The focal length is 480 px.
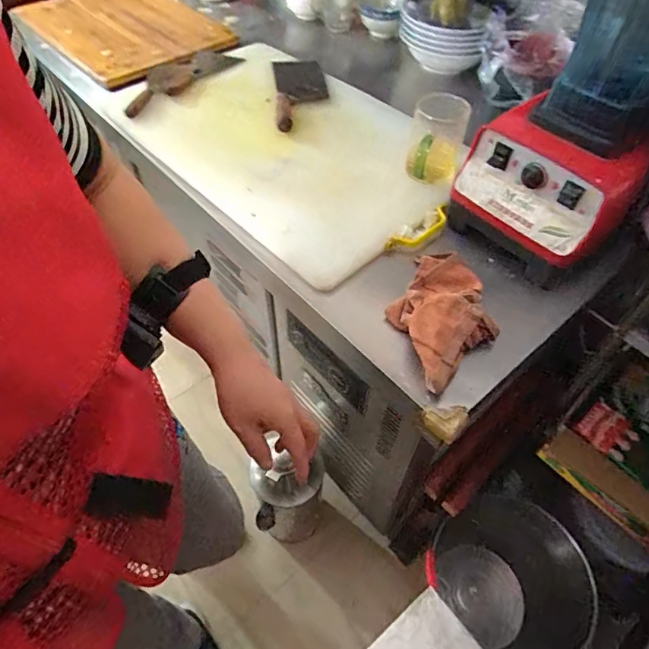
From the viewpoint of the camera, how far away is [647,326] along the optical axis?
0.670 m

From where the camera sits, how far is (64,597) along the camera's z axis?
0.360 metres

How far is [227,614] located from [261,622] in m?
0.079

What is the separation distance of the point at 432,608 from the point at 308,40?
125.3 centimetres

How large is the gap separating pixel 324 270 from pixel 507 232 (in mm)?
252

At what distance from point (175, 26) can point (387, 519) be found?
48.33 inches

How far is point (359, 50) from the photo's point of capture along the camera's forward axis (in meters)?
1.107

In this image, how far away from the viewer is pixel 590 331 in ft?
2.452

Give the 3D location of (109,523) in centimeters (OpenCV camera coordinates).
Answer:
(-17.5, 16.2, 38.7)

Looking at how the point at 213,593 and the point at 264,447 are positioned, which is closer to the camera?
the point at 264,447

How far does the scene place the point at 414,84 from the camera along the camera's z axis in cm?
100.7

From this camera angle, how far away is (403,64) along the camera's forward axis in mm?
1011

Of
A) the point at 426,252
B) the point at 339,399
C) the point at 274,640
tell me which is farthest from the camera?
the point at 274,640

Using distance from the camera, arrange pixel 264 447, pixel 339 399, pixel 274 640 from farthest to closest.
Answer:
pixel 274 640
pixel 339 399
pixel 264 447

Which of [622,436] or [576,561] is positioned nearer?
[622,436]

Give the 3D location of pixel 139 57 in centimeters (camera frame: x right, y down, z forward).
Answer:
(-39.0, -56.3, 100.5)

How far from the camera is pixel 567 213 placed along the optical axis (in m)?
0.582

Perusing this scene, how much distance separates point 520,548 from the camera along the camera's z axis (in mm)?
1004

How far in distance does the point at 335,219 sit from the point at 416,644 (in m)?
0.550

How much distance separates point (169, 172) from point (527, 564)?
3.428 ft

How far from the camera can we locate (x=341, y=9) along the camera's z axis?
3.769 ft

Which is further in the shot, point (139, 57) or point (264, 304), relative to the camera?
point (139, 57)

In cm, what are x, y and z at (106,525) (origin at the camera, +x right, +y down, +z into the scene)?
(-17.6, 16.2, 38.4)
